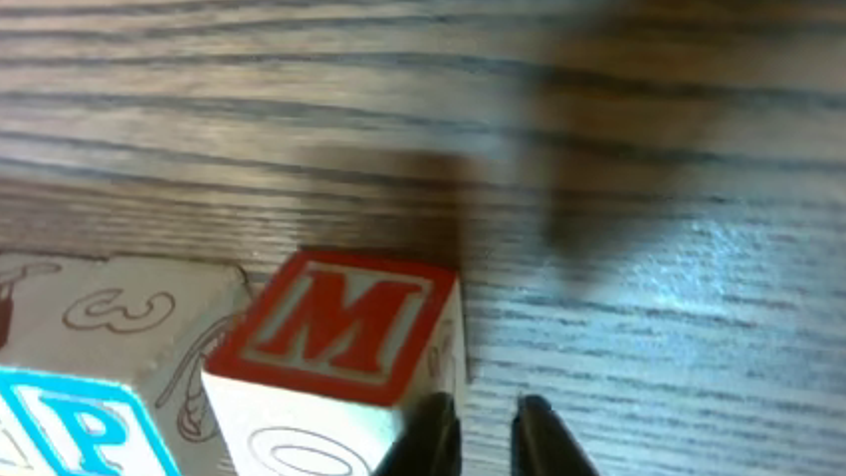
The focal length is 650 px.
**Question:** gap between jaw tips and the drawing at pixel (92, 313)? Answer in a sentence.
**Answer:** The straight-line distance between the gripper tips and the drawing at pixel (92, 313) is 73 mm.

